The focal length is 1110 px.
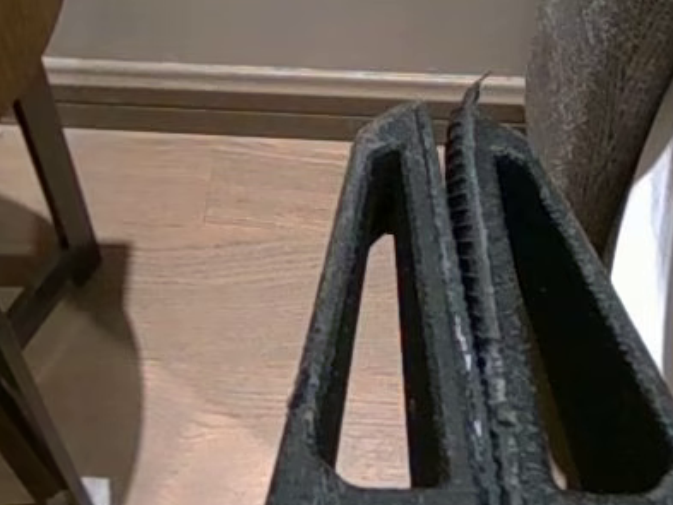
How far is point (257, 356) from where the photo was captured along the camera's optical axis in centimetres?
74.6

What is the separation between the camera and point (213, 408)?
0.72m

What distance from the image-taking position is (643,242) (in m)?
0.34

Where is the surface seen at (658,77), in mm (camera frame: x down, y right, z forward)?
(-52, 96, 323)

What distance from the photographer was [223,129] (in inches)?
31.09

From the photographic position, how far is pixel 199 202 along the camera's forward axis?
82.2 centimetres

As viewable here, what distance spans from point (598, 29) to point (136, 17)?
1.387ft

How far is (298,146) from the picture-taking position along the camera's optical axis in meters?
0.84

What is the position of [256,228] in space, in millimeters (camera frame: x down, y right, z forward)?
(-18, -58, 807)

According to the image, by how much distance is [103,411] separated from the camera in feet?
2.39

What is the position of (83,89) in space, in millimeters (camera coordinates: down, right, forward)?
(-115, -177, 762)

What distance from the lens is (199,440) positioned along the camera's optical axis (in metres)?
0.71

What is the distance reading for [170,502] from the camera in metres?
0.69
